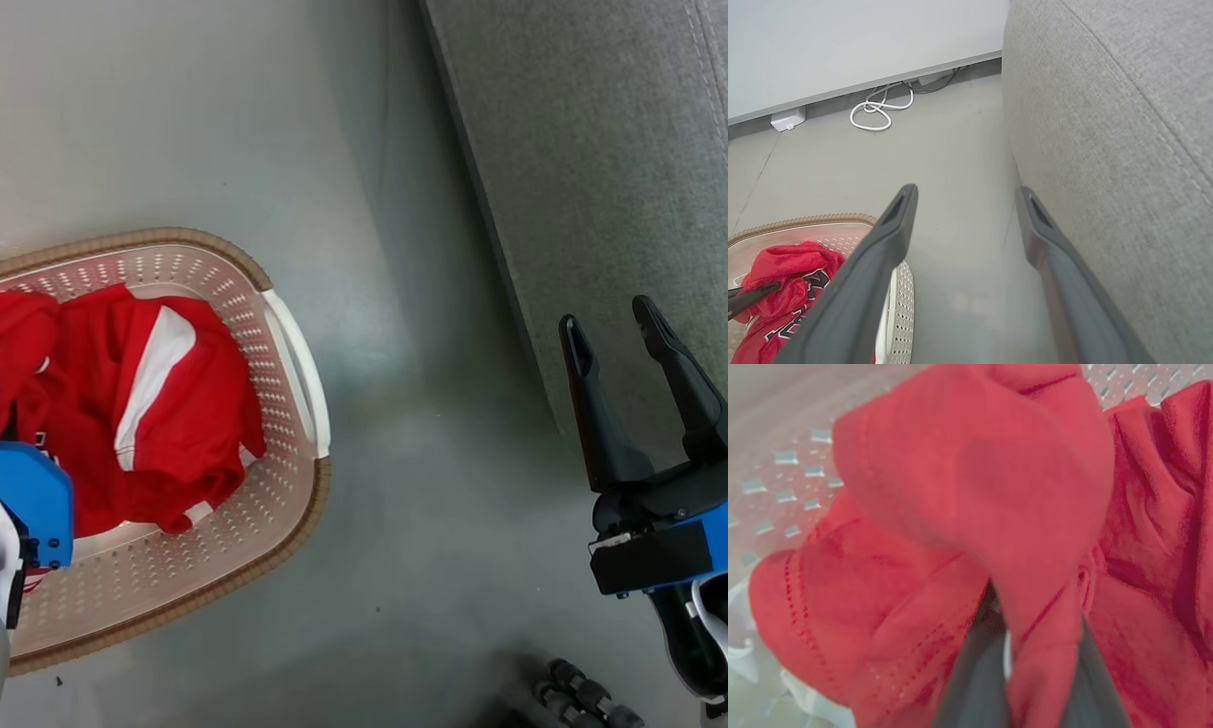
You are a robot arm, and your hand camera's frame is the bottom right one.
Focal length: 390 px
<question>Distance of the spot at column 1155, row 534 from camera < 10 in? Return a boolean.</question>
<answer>True</answer>
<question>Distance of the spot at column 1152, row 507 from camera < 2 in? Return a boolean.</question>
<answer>False</answer>
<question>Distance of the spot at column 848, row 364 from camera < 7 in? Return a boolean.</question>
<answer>True</answer>
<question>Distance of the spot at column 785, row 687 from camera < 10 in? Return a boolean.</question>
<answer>True</answer>
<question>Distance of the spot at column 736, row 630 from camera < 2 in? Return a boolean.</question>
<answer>False</answer>
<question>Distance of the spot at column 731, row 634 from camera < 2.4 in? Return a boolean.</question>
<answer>False</answer>
